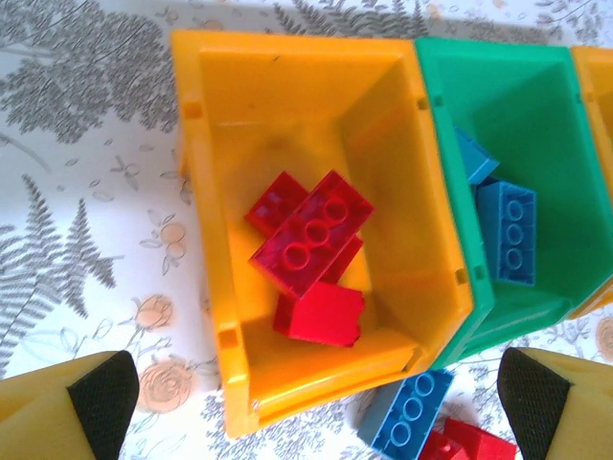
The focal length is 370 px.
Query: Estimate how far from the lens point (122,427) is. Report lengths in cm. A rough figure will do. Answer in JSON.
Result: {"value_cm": 9}
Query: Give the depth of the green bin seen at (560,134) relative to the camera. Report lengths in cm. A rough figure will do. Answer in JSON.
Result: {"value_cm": 24}
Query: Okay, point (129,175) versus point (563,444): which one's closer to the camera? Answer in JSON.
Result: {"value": "point (563,444)"}
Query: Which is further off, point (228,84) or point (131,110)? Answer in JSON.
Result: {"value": "point (131,110)"}
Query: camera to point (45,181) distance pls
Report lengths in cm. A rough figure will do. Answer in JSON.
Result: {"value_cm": 19}
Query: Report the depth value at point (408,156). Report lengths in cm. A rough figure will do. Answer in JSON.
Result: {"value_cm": 19}
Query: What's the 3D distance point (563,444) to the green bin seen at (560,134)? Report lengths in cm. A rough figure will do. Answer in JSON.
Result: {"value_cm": 23}
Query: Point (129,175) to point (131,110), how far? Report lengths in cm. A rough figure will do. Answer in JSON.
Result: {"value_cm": 4}
